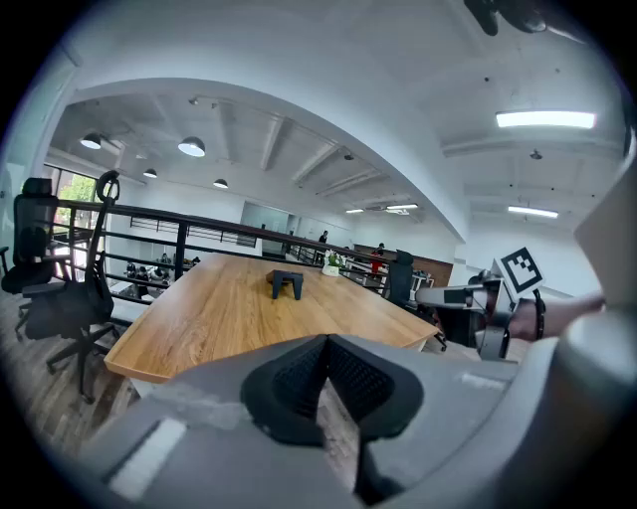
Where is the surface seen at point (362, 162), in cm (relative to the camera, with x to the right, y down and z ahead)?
(110.4, -250.4, 355.8)

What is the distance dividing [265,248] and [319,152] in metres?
3.94

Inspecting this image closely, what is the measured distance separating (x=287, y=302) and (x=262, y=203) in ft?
18.82

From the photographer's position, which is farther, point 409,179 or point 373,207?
point 373,207

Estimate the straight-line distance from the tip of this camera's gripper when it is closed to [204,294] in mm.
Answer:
506

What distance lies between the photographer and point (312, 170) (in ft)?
15.43

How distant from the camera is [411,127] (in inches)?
72.73

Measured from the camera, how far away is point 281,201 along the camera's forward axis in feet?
18.82

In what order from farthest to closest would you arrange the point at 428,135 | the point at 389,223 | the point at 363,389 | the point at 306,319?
1. the point at 389,223
2. the point at 428,135
3. the point at 306,319
4. the point at 363,389

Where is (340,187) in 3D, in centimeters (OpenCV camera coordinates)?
(69.6, -245.7, 505.4)

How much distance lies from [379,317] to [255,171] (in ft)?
20.67

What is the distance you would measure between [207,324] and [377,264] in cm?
263.2

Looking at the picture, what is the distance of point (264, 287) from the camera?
62.8 centimetres

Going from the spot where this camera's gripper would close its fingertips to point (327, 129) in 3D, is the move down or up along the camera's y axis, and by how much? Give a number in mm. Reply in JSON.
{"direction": "up", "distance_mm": 1424}

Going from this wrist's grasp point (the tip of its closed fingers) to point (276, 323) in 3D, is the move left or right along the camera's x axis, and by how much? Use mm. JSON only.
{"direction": "left", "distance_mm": 136}

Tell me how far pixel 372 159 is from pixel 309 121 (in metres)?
0.93

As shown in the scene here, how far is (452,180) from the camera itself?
107.83 inches

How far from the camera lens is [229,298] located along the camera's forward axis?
1.484 feet

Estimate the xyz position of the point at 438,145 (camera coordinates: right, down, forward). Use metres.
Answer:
(2.441, -2.316, 2.237)

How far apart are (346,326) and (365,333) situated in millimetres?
65

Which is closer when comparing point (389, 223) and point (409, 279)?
point (409, 279)

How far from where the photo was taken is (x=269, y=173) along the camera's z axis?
17.366 feet

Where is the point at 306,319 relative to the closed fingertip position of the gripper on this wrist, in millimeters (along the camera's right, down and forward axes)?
(-57, 150, 348)

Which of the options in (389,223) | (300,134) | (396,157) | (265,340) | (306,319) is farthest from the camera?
(389,223)

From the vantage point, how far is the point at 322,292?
745 millimetres

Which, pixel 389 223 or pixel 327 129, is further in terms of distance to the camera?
pixel 389 223

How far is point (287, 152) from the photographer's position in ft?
13.65
